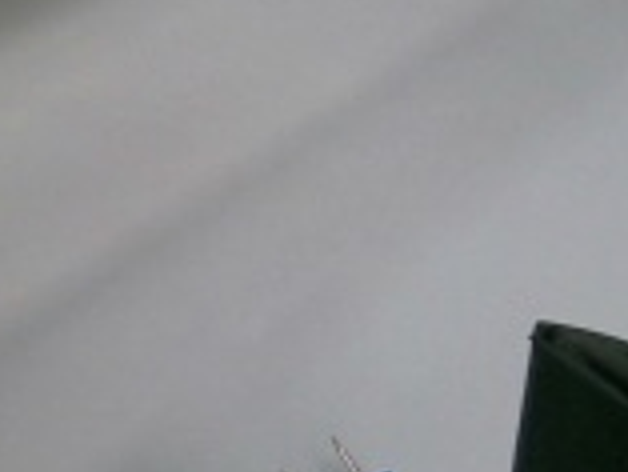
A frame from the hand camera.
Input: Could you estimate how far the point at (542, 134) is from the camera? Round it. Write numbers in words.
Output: Twenty-two centimetres.
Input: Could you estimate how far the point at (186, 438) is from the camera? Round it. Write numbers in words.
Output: Fifteen centimetres.
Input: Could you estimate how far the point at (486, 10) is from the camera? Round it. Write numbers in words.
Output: Twenty-four centimetres.
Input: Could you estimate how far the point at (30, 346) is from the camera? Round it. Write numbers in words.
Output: Sixteen centimetres.
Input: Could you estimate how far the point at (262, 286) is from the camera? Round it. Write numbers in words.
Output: Seventeen centimetres.
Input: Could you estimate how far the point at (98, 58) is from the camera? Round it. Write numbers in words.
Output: Twenty-one centimetres.
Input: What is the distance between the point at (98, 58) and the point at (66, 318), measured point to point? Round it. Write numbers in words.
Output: Eight centimetres.
